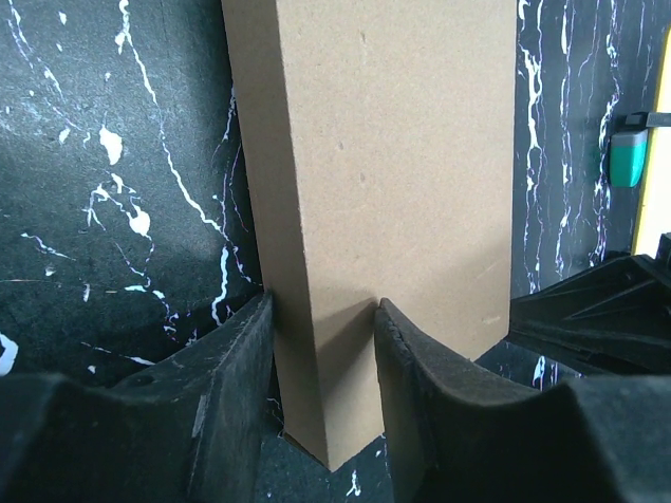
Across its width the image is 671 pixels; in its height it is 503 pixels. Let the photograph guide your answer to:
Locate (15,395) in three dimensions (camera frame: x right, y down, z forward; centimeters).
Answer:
(-2.6, 1.2, 3.3)

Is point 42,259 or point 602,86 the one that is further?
point 602,86

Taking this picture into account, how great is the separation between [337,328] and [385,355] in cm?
2.6

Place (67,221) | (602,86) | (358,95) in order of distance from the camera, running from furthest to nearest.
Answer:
(602,86)
(358,95)
(67,221)

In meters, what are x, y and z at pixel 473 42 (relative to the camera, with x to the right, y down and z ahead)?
(0.054, -0.082, 0.162)

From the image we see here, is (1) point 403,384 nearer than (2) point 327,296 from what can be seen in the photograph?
Yes

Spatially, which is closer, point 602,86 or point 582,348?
point 582,348

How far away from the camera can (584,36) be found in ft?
1.05

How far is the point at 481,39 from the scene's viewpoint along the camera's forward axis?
0.543ft

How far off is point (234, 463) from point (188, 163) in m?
0.09

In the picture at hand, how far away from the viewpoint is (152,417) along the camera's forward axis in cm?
4.7

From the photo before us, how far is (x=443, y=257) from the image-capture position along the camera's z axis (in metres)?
0.17

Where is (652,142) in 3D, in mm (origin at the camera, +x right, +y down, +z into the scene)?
(308, -106, 405)

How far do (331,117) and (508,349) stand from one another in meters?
0.25

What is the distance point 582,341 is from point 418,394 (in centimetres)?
17.8

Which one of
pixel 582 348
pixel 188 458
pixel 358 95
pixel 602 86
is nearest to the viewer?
pixel 188 458

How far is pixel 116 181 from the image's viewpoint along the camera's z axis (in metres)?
0.11

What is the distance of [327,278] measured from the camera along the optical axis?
0.13m

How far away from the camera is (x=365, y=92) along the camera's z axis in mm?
127

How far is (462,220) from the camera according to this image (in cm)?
17.5

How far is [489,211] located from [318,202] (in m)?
0.10

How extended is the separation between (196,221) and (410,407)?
0.282 feet

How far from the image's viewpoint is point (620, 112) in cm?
40.9
